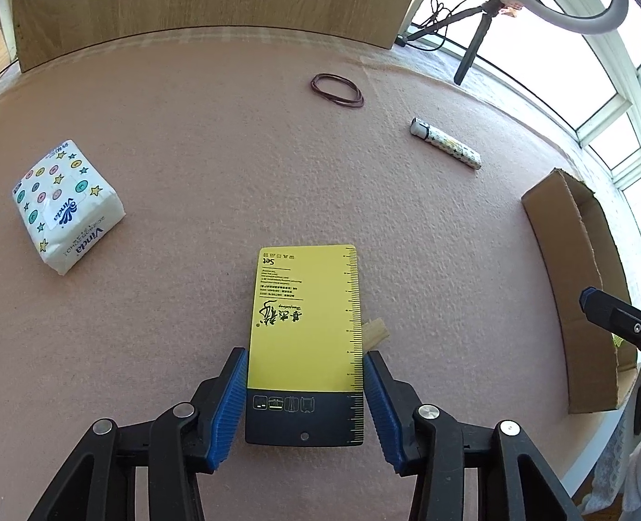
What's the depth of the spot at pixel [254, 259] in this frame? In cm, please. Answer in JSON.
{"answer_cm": 15}

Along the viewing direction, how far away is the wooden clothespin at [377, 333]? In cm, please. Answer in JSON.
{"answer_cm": 14}

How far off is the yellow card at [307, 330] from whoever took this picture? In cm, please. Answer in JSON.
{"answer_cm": 12}

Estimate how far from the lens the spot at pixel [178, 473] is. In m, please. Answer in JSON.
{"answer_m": 0.05}

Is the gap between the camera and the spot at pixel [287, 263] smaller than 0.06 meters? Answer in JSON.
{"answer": false}

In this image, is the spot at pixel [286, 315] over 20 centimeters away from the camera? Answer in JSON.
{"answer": false}

